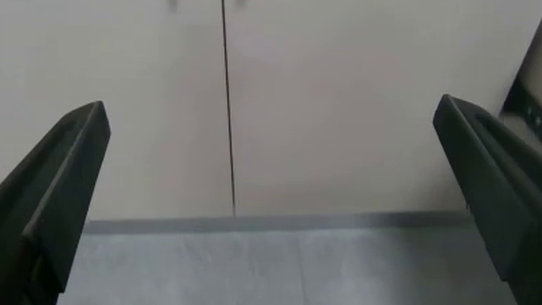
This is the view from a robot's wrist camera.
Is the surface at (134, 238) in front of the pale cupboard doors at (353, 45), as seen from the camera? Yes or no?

no

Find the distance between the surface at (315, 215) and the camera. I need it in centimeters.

Estimated at 94 cm.

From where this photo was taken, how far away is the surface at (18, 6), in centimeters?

About 51 cm.

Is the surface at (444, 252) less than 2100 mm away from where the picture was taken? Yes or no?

yes

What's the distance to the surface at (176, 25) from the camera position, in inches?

It's roughly 22 in from the lens.

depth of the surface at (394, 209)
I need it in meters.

0.87 m.

